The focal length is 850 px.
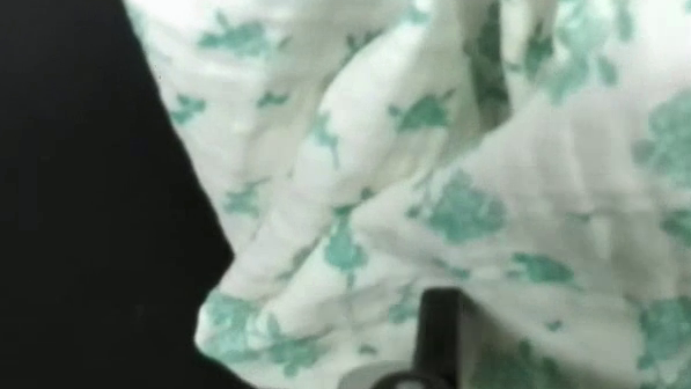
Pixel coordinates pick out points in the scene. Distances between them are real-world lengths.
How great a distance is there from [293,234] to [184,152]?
0.036m

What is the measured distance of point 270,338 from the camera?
0.543 feet

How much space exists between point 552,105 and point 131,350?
11.9 cm

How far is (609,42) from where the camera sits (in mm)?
119

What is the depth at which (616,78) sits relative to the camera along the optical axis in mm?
119

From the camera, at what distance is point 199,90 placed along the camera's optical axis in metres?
0.152

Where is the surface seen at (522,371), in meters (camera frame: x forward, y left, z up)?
(0.152, -0.033, -0.033)

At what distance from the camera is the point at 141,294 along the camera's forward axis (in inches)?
7.64

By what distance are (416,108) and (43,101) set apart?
0.252ft

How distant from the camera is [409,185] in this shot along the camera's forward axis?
145mm

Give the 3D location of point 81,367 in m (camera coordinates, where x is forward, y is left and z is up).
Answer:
(0.203, 0.059, -0.040)

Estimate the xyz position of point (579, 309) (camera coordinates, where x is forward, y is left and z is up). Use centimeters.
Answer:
(14.0, -4.0, -2.0)

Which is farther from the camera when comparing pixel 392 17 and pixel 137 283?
pixel 137 283

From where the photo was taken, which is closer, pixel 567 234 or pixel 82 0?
pixel 567 234

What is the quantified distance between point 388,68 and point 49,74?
2.81 inches

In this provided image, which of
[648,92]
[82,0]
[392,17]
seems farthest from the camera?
[82,0]

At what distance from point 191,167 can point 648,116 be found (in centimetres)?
9.6

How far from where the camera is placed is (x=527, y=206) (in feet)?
0.435

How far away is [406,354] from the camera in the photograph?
0.543 ft

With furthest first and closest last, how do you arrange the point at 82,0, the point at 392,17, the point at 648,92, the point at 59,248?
the point at 59,248, the point at 82,0, the point at 392,17, the point at 648,92

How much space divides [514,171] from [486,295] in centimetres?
2.6

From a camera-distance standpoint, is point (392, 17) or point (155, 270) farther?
point (155, 270)

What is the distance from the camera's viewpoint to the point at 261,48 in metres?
0.144
